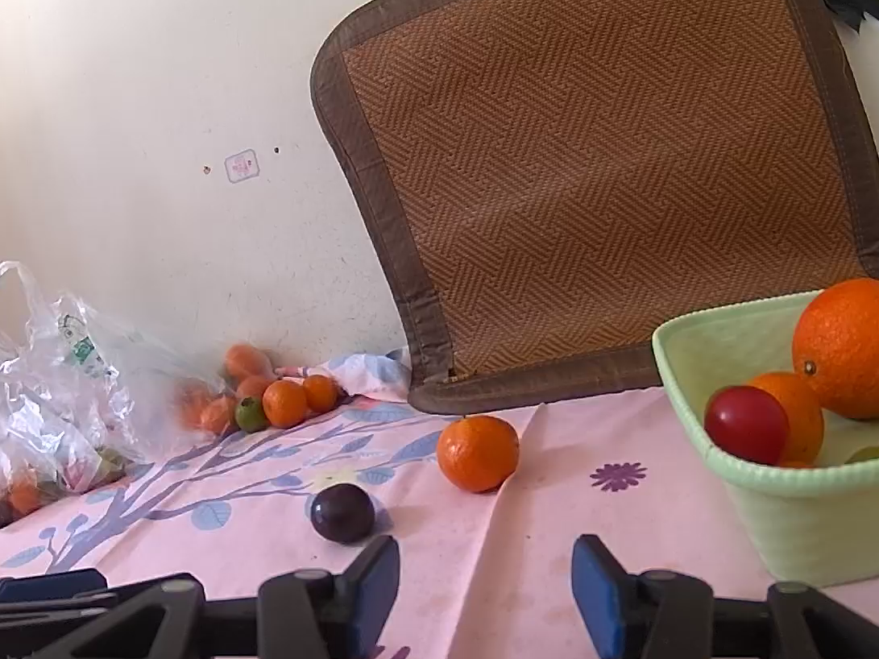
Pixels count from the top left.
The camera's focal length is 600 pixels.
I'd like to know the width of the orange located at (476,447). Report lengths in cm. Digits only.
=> 3.8
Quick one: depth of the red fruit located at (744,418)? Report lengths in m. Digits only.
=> 0.182
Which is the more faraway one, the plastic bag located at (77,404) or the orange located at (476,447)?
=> plastic bag
